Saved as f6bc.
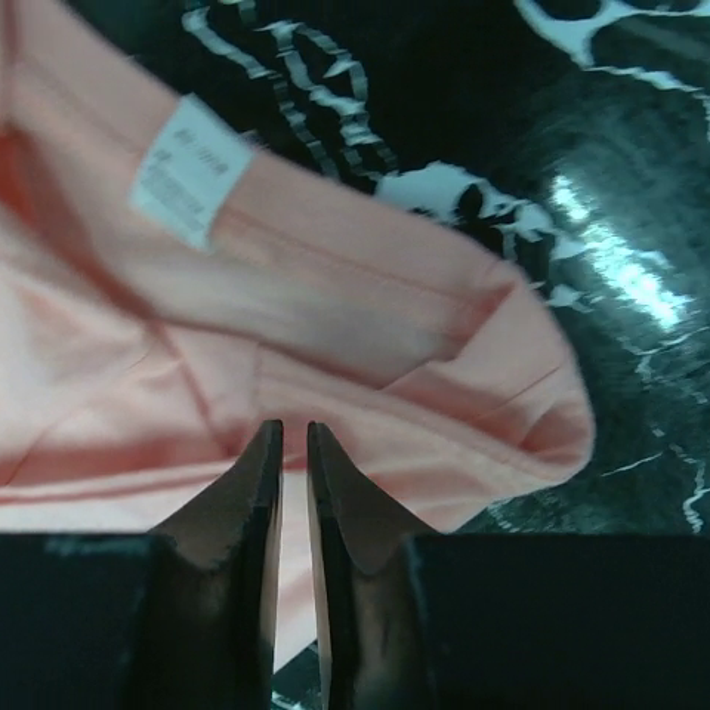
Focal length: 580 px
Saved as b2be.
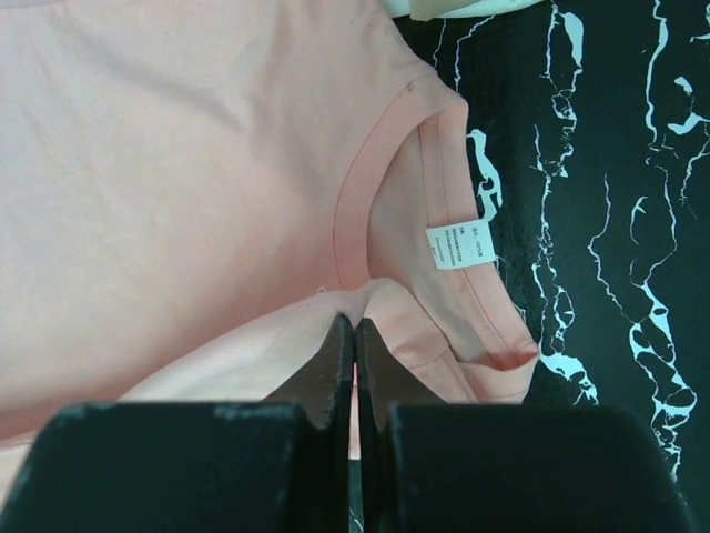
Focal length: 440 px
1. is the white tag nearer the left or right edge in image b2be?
right
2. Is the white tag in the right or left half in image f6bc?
left
